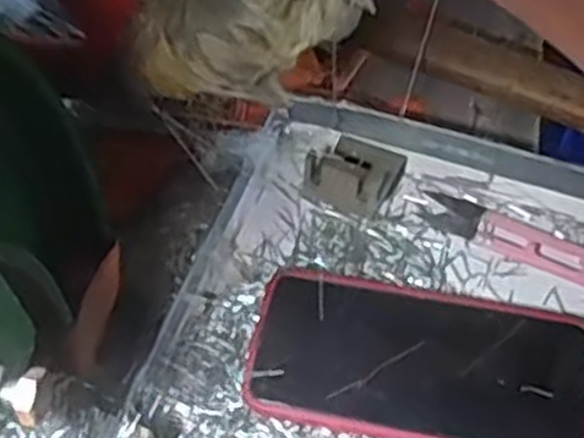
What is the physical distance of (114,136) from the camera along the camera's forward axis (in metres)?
0.49

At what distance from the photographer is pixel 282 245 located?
18.89 inches

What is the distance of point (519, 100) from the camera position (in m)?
0.52

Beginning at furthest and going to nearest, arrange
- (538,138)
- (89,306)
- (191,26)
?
(538,138), (89,306), (191,26)

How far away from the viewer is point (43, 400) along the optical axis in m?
0.23

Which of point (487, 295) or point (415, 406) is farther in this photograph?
point (487, 295)

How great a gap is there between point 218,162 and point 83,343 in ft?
0.41

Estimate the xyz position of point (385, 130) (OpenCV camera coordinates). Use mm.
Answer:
(51, -48, 497)

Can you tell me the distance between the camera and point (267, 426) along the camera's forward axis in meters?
0.41

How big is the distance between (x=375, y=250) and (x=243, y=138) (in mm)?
91

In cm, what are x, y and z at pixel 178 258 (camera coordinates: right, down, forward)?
(-6.1, 2.2, 48.3)

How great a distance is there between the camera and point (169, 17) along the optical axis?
36.7cm

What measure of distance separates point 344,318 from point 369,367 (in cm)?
2.7

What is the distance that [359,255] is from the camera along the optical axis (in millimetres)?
474

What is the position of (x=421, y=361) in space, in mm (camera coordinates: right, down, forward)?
(62, 68, 425)

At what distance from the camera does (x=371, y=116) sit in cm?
49.4

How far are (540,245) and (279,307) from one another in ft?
0.47

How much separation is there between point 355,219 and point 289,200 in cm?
3.8

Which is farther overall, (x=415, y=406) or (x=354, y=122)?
(x=354, y=122)

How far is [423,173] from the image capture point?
0.50 meters

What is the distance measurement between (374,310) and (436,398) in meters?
0.05

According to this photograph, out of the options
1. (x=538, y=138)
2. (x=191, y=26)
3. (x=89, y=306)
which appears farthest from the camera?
(x=538, y=138)
